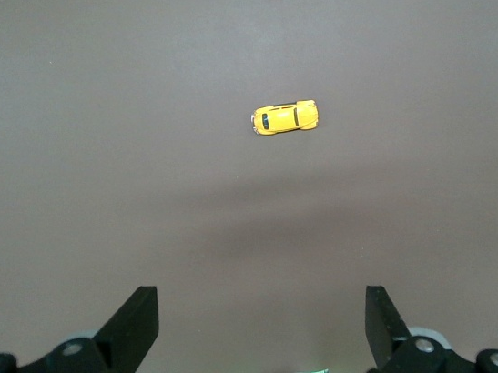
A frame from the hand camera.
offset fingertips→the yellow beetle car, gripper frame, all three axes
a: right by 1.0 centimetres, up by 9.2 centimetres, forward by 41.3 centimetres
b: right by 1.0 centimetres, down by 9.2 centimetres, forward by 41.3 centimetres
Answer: a: right by 1.0 centimetres, up by 9.2 centimetres, forward by 41.3 centimetres
